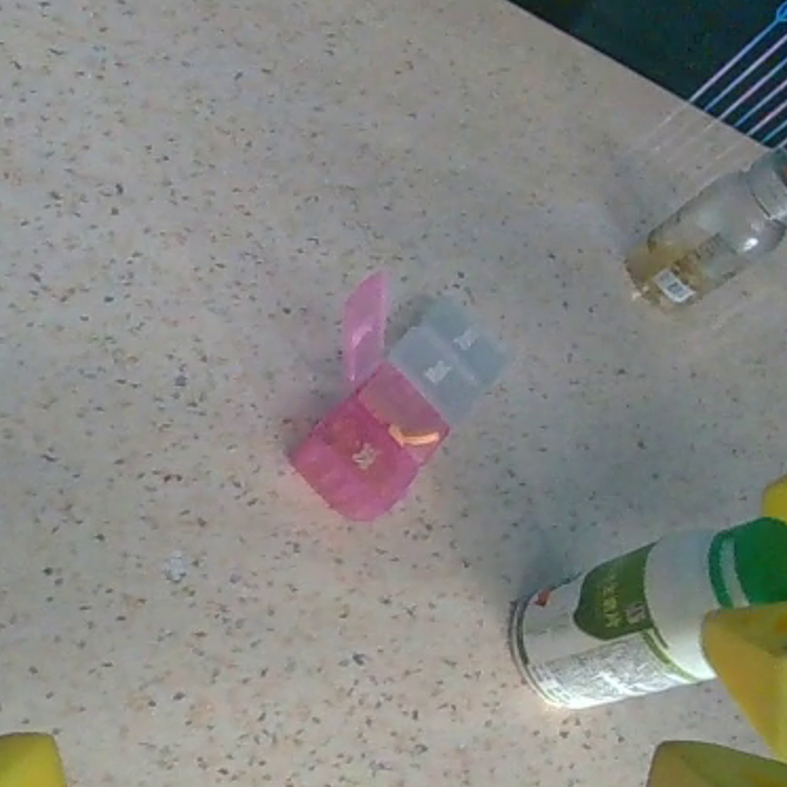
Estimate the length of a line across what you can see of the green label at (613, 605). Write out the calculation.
Real size ≈ 2.9 cm
Endpoints: (613, 560), (613, 638)
Size in the image = 638 − 560 = 78 px
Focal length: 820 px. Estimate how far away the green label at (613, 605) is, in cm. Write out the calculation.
Distance from the camera = focal length × real size ÷ size in the image = 820 × 2.9 ÷ 78 = 30.5 cm
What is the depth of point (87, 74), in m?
0.331
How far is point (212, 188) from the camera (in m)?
0.342
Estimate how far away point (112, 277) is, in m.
0.300
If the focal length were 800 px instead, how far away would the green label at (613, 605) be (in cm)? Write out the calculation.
Distance from the camera = focal length × real size ÷ size in the image = 800 × 2.9 ÷ 78 = 29.7 cm
